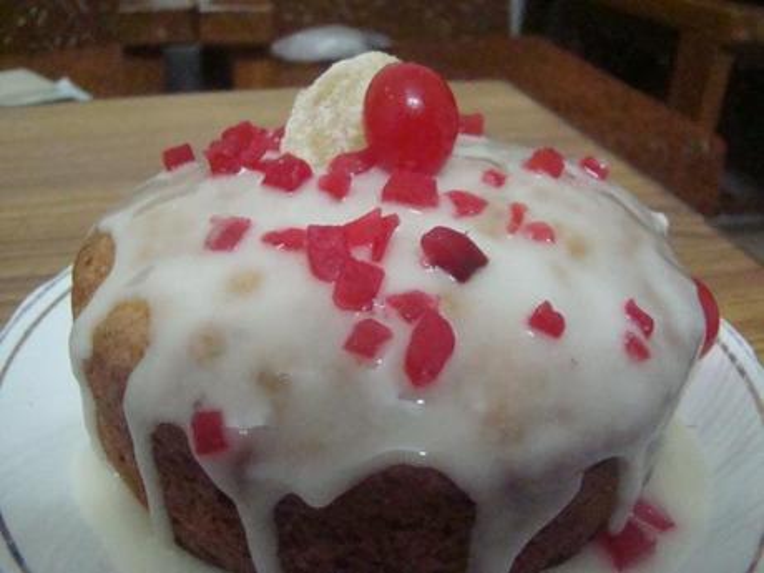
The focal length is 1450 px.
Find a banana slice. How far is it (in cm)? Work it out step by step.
Location: (333, 110)
Endpoints: (299, 156), (374, 52)
Size in the image = √((374 - 299)² + (156 - 52)²) = 128 px
Actual size ≈ 3.0 cm
Depth = focal length · actual size / size in the image = 1450 · 3.0 / 128 = 34.0 cm
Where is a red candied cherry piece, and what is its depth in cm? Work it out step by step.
Location: (411, 118)
Endpoints: (397, 63), (422, 171)
Size in the image = √((422 - 397)² + (171 - 63)²) = 111 px
Actual size ≈ 2.5 cm
Depth = focal length · actual size / size in the image = 1450 · 2.5 / 111 = 32.7 cm
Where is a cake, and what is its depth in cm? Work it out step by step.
Location: (381, 337)
Endpoints: (72, 333), (705, 347)
Size in the image = √((705 - 72)² + (347 - 333)²) = 633 px
Actual size ≈ 13.2 cm
Depth = focal length · actual size / size in the image = 1450 · 13.2 / 633 = 30.2 cm
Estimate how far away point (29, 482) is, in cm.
32.2
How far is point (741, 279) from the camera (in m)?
0.42
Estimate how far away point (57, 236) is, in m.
0.44
